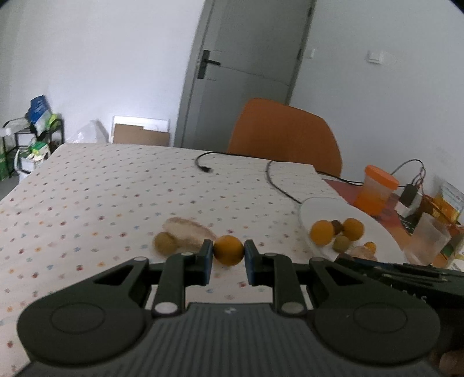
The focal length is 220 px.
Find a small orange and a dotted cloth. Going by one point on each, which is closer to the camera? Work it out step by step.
Small orange: pixel (228, 250), depth ≈ 13.9 cm
Dotted cloth: pixel (92, 210), depth ≈ 25.9 cm
Comparison: 13.9 < 25.9
Closer to the camera: small orange
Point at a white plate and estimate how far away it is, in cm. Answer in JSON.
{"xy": [315, 210], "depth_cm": 34.9}
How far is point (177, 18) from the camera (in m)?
1.17
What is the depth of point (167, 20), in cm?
115.8
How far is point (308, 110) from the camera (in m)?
1.46
